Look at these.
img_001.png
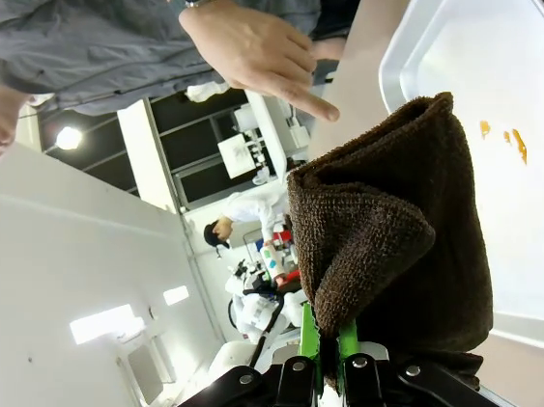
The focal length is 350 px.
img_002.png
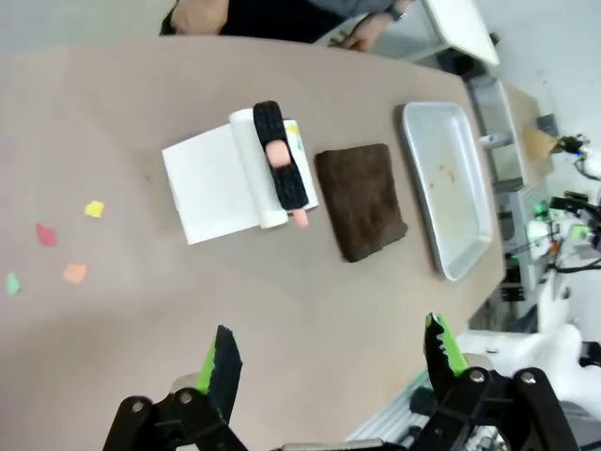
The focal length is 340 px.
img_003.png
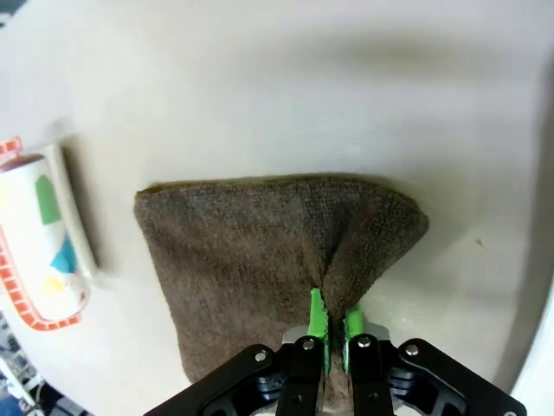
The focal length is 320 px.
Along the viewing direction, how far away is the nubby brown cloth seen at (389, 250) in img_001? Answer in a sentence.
The image puts the nubby brown cloth seen at (389, 250) in img_001 at a depth of 4.3 inches.
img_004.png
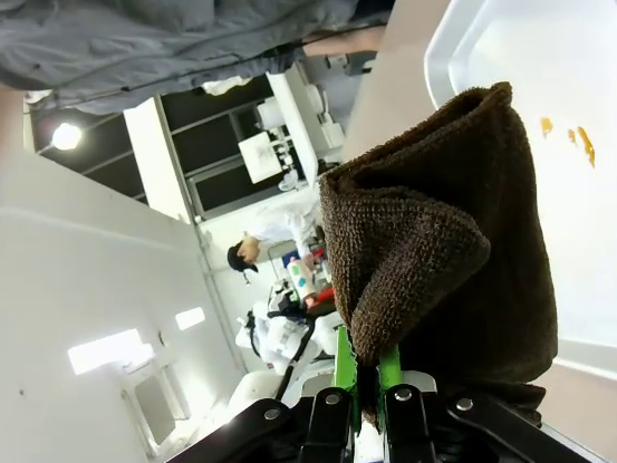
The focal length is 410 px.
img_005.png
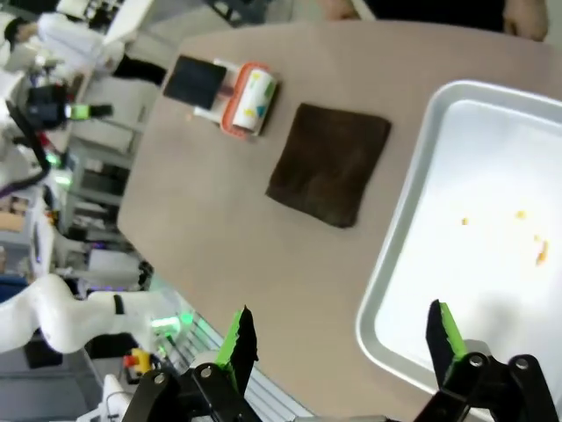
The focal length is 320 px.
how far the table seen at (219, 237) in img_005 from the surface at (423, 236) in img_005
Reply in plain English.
Straight-line distance, the table seen at (219, 237) in img_005 to the surface at (423, 236) in img_005: 13.8 inches.
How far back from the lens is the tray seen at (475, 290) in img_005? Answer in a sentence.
The depth of the tray seen at (475, 290) in img_005 is 11.9 inches.
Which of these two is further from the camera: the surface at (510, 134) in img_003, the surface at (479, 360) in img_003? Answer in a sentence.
Of the surface at (510, 134) in img_003 and the surface at (479, 360) in img_003, the one farther from the camera is the surface at (479, 360) in img_003.
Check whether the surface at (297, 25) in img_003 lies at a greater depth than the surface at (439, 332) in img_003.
No
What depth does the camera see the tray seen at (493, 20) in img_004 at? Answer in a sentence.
The scene depth at the tray seen at (493, 20) in img_004 is 11.9 inches.
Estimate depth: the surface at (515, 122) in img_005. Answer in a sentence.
Measured from the camera, the surface at (515, 122) in img_005 is 11.4 inches away.
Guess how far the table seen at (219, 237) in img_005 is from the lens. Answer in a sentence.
The distance from the camera to the table seen at (219, 237) in img_005 comes out to 22.3 inches.
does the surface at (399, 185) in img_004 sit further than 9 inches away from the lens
No
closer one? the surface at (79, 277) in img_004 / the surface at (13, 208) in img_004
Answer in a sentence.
Between the surface at (79, 277) in img_004 and the surface at (13, 208) in img_004, the lens is nearest to the surface at (13, 208) in img_004.
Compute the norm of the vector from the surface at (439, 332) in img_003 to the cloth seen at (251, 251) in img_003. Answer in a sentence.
The 3D distance between the surface at (439, 332) in img_003 and the cloth seen at (251, 251) in img_003 comes to 4.3 inches.
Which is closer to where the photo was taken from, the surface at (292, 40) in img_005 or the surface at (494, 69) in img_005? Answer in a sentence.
Comparing the surface at (292, 40) in img_005 and the surface at (494, 69) in img_005, the smaller distance from the camera belongs to the surface at (494, 69) in img_005.
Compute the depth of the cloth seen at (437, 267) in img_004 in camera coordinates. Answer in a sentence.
The depth of the cloth seen at (437, 267) in img_004 is 4.4 inches.
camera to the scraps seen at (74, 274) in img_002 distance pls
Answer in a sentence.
Measured from the camera, the scraps seen at (74, 274) in img_002 is 10.3 inches away.
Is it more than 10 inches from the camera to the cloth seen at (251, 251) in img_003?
No
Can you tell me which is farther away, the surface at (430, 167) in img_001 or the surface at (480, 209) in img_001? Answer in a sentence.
In terms of distance to the camera, between the surface at (430, 167) in img_001 and the surface at (480, 209) in img_001 the larger belongs to the surface at (480, 209) in img_001.
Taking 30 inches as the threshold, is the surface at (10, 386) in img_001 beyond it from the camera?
Yes
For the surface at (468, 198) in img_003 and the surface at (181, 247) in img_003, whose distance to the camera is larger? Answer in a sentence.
Comparing how far the surface at (468, 198) in img_003 and the surface at (181, 247) in img_003 are from the camera, the farther is the surface at (181, 247) in img_003.
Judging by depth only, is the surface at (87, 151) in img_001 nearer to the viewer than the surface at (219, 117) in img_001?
Yes
